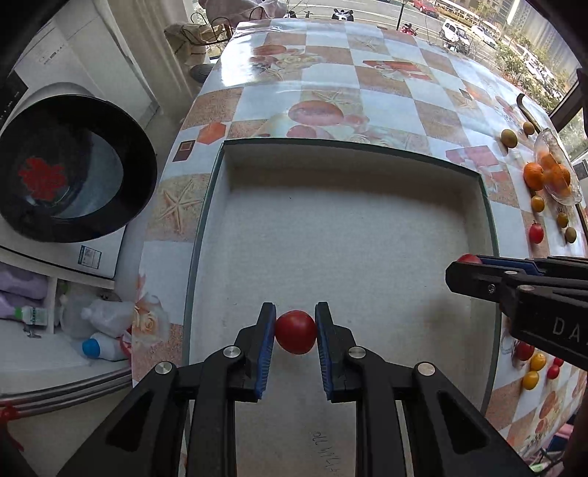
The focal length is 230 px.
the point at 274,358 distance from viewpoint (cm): 14
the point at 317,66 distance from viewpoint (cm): 21
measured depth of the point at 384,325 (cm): 14
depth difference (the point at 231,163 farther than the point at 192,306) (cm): 4
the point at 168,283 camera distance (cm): 16
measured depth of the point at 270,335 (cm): 10
